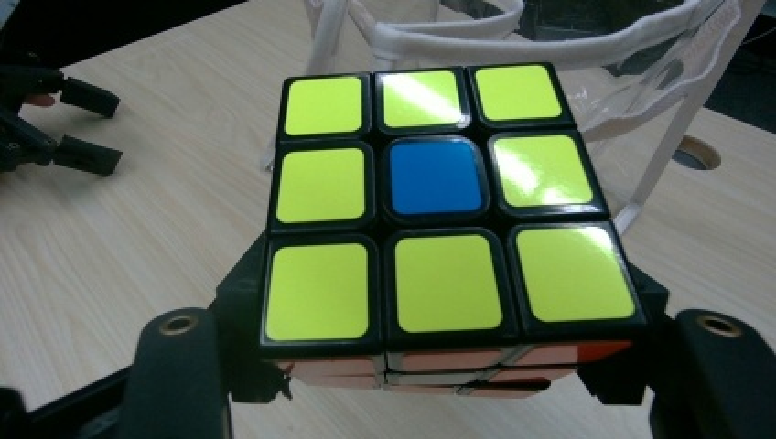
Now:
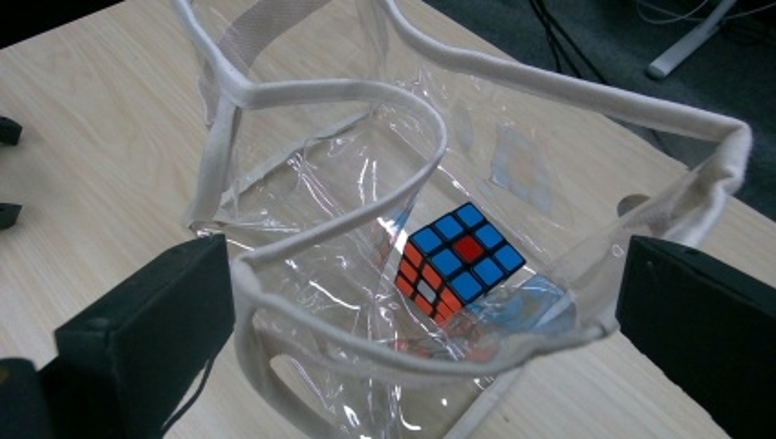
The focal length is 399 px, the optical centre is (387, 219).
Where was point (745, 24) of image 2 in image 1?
[740, 58]
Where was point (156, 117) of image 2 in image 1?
[230, 94]
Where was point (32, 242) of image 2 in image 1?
[128, 185]
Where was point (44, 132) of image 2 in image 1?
[135, 108]
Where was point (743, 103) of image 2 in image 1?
[754, 124]
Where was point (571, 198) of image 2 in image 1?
[614, 139]
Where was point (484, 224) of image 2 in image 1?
[543, 129]
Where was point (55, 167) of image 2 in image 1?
[145, 132]
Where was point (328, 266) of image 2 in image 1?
hidden
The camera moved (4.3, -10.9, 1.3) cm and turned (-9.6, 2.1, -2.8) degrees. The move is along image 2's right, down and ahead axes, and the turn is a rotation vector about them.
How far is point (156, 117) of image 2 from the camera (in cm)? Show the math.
Same point in image 1: (230, 94)
Lens distortion: small
Corrected for the turn = (230, 94) rotated by (9.6, -2.1, 2.8) degrees = (209, 4)
Parallax in y = 4 − 117 = -113 px
Pixels from centre = 4 − 219 = -215 px
Depth = (focal length × move down − pixels from centre × move ahead) ÷ parallax = (399 × (-10.9) − (-215) × 1.3) ÷ (-113) = (-4349.1 − (-279.5)) ÷ (-113) = -4069.6 ÷ (-113) = 36.0 cm
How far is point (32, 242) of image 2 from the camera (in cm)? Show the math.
Same point in image 1: (128, 185)
Lens distortion: small
Corrected for the turn = (128, 185) rotated by (9.6, -2.1, 2.8) degrees = (102, 100)
Parallax in y = 100 − 242 = -142 px
Pixels from centre = 100 − 219 = -119 px
Depth = (focal length × move down − pixels from centre × move ahead) ÷ parallax = (399 × (-10.9) − (-119) × 1.3) ÷ (-142) = (-4349.1 − (-154.7)) ÷ (-142) = -4194.4 ÷ (-142) = 29.5 cm
